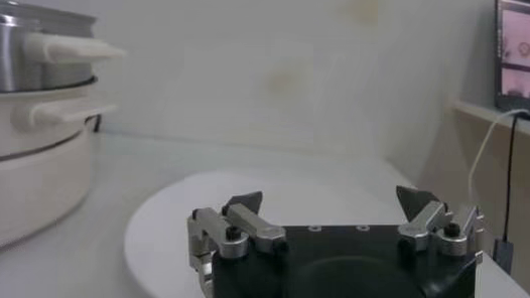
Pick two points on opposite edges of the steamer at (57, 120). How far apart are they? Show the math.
Actual span ≈ 21.4 cm
Edges: (57, 10), (57, 219)
Apparent span = 219 − 10 = 209 px
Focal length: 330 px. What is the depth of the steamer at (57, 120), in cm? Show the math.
Depth = focal length × actual span ÷ apparent span = 330 × 21.4 ÷ 209 = 33.8 cm
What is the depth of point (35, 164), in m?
0.31
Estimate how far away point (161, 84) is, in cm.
66.6
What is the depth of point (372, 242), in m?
0.15
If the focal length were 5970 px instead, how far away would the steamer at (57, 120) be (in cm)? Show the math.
Depth = focal length × actual span ÷ apparent span = 5970 × 21.4 ÷ 209 = 611.3 cm
